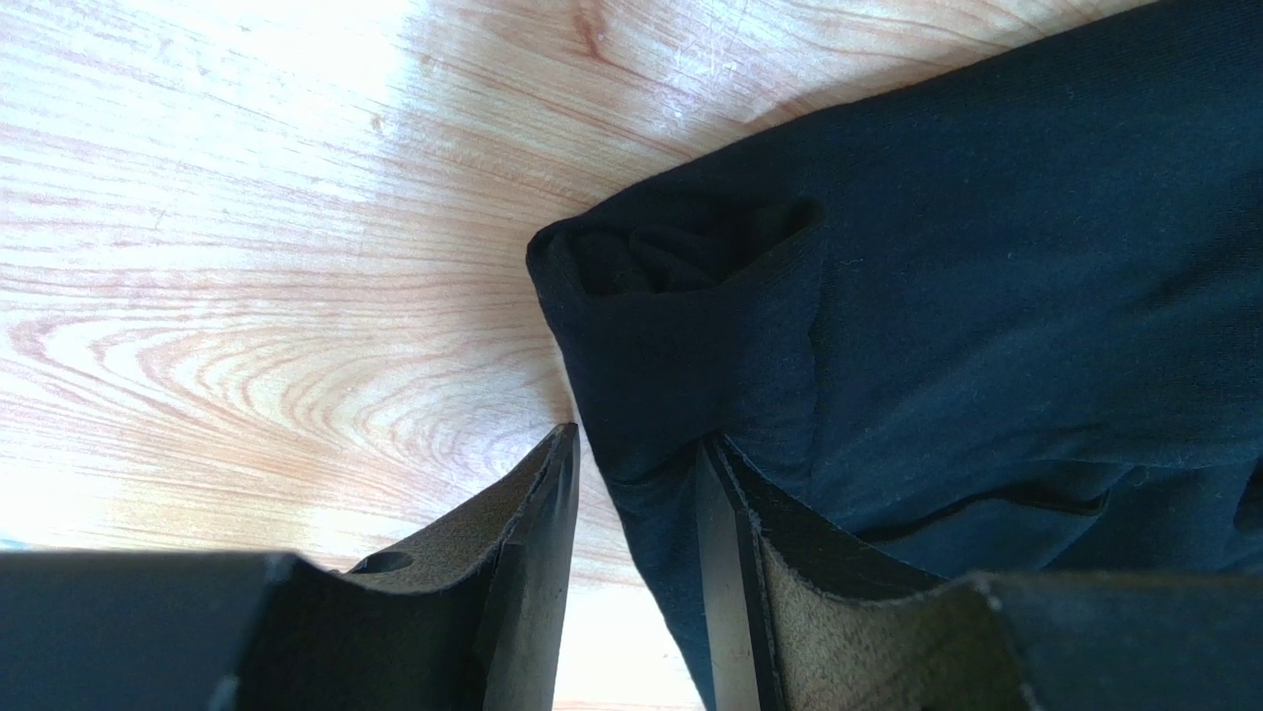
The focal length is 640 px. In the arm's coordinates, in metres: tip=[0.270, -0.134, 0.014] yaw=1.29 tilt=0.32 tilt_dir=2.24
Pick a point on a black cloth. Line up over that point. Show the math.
Black cloth: pixel (928, 292)
Going straight down, the gripper lands at: (637, 443)
Error right in the picture ≈ 0.065 m
Error up in the picture ≈ 0.033 m
Picture right, in the arm's axes = (cos(yaw), sin(yaw)) = (cos(1.29), sin(1.29)) = (0.277, 0.961)
Picture up, in the arm's axes = (-sin(yaw), cos(yaw)) = (-0.961, 0.277)
Move = error right × picture right + error up × picture up = 0.065 × (0.277, 0.961) + 0.033 × (-0.961, 0.277) = (-0.014, 0.072) m
Goal = tip + move = (0.270, -0.134) + (-0.014, 0.072) = (0.256, -0.062) m
Distance to move = √((-0.014)² + 0.072²) = 0.073 m
Lined up already (within 0.02 m)? 0.073 ≥ 0.02, so no
